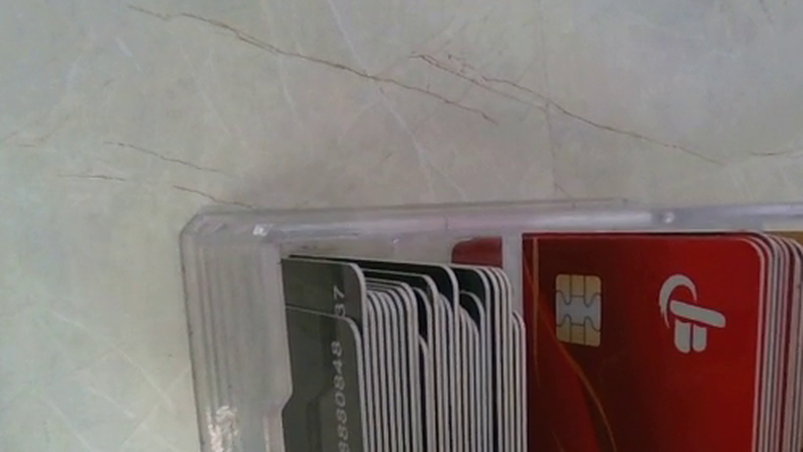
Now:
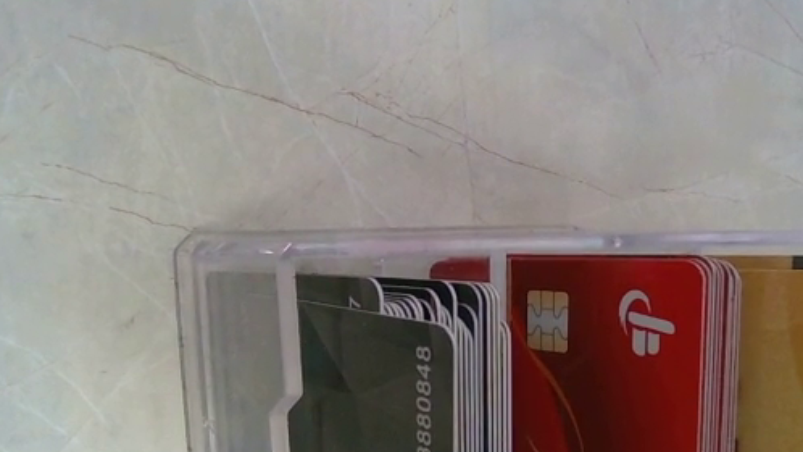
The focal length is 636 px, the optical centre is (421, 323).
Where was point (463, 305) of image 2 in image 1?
moved
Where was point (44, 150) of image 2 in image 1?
[106, 128]
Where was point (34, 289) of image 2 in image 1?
[100, 272]
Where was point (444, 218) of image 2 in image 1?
[522, 190]
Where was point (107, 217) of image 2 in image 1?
[170, 195]
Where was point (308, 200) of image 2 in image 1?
[376, 174]
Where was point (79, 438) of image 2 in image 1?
[148, 422]
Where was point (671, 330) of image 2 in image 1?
moved
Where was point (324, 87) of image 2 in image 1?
[393, 51]
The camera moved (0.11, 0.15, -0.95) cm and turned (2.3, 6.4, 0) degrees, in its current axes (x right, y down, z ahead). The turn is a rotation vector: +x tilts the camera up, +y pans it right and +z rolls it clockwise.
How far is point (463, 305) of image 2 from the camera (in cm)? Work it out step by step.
Match in image 1: it moved, so can't triangulate
Estimated depth ≈ 8.7 cm
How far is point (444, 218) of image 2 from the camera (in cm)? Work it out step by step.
Match in image 1: (522, 190)
Lens distortion: small
With the camera's turn undone = (522, 190) rotated by (-2.3, -6.4, 0) degrees = (450, 218)
Disparity in x = 450 - 444 = 6 px, too small to triangulate
Estimated depth ≈ 15.1 cm
